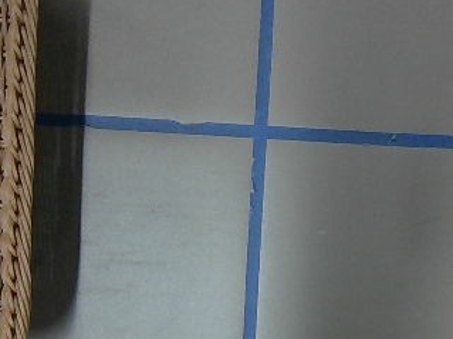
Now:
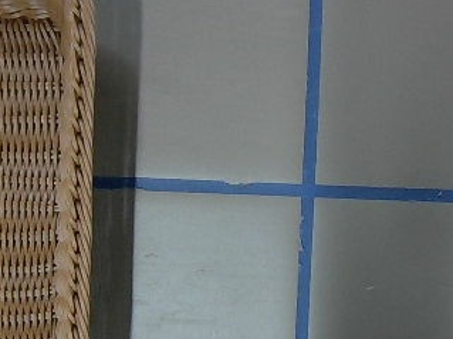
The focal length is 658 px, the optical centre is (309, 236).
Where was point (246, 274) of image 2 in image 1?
[197, 216]
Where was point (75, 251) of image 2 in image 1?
[17, 182]
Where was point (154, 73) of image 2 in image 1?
[104, 7]
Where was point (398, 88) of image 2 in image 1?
[353, 29]
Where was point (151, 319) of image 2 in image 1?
[99, 260]
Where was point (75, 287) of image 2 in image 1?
[17, 219]
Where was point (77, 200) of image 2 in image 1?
[19, 130]
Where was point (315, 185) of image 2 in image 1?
[268, 126]
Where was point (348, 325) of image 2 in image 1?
[300, 269]
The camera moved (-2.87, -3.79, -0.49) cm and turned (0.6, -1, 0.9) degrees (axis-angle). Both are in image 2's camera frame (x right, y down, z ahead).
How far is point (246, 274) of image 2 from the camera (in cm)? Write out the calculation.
In image 1: (197, 216)
Lens distortion: small
With the camera's turn undone = (197, 216) rotated by (-0.6, 1, -0.9) degrees = (209, 225)
Parallax in y = 225 - 274 = -49 px
Pixels from centre = 225 - 236 = -11 px
Depth = (focal length × move down - pixels from centre × move ahead) / parallax = (658 × (-3.79) - (-11) × (-0.49)) / (-49) = (-2493.82 - 5.39) / (-49) = -2499.21 / (-49) = 51.0 cm
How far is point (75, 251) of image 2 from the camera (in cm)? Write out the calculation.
In image 1: (17, 182)
Lens distortion: small
With the camera's turn undone = (17, 182) rotated by (-0.6, 1, -0.9) degrees = (30, 194)
Parallax in y = 194 - 251 = -57 px
Pixels from centre = 194 - 236 = -42 px
Depth = (focal length × move down - pixels from centre × move ahead) / parallax = (658 × (-3.79) - (-42) × (-0.49)) / (-57) = (-2493.82 - 20.58) / (-57) = -2514.4 / (-57) = 44.1 cm
